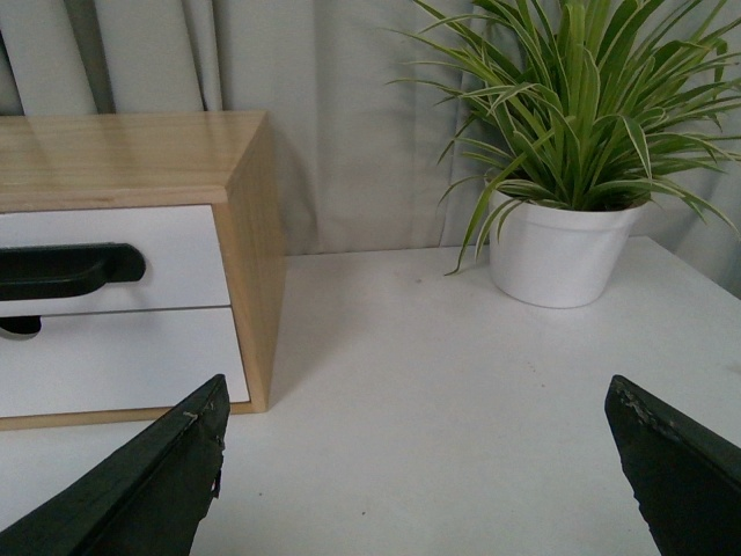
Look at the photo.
Tell me the sideways distance I'd have to cover to line up with the drawer @ (101, 361). Reply in plain English.
Answer:
Estimate: 0.223 m left.
Looking down the gripper's axis, how far ahead of the tips is the drawer @ (101, 361)? Reply in plain English.
Answer:
Around 0.206 m to go.
